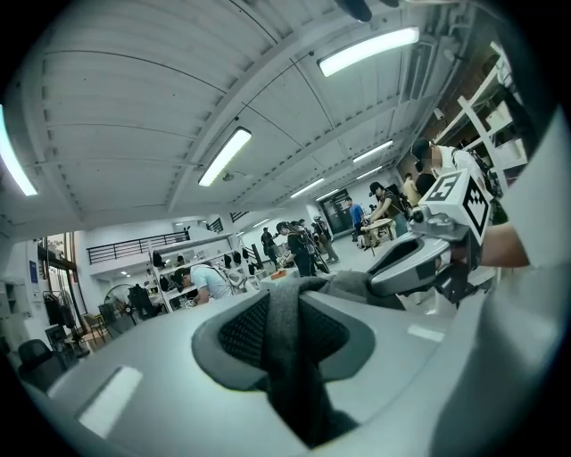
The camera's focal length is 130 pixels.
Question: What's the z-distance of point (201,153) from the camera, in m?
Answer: 1.543 meters, roughly.

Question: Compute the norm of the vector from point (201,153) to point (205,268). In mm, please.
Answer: Roughly 1491 millimeters.

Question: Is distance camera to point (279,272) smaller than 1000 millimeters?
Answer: nope

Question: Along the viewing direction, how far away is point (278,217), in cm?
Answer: Looks like 487.7 centimeters.

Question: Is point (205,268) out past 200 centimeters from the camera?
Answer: nope

